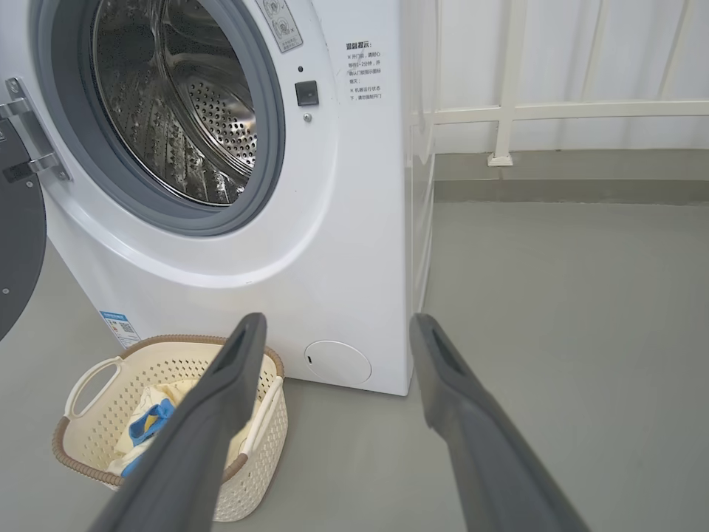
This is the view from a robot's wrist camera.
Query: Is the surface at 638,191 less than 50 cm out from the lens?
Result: no
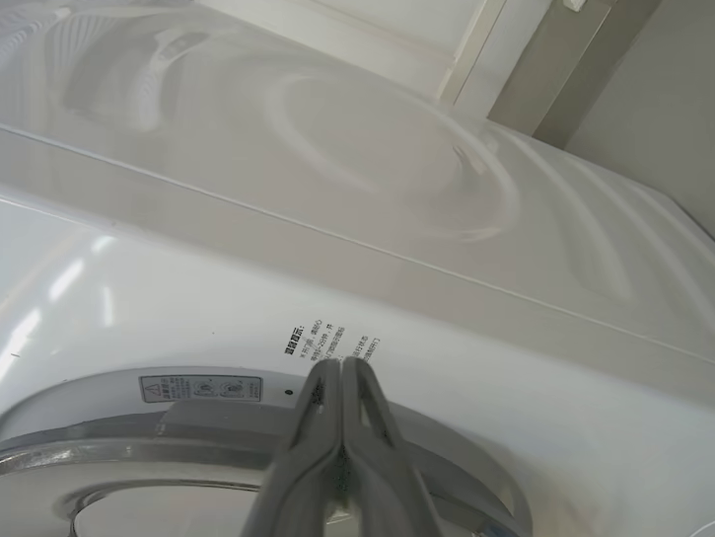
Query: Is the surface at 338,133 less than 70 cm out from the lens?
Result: yes
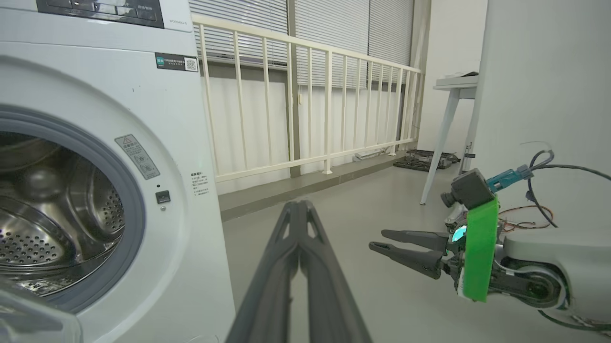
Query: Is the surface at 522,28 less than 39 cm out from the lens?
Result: no
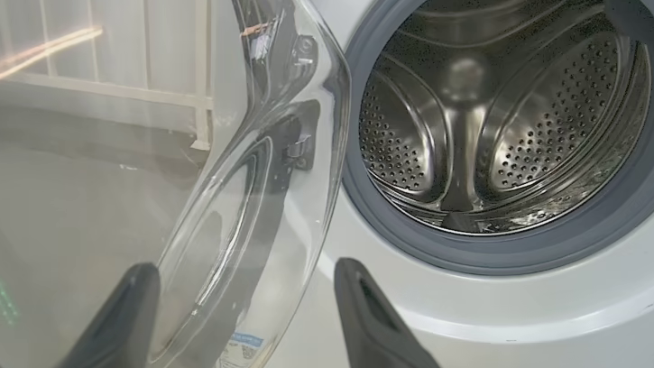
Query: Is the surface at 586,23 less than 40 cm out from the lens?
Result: no
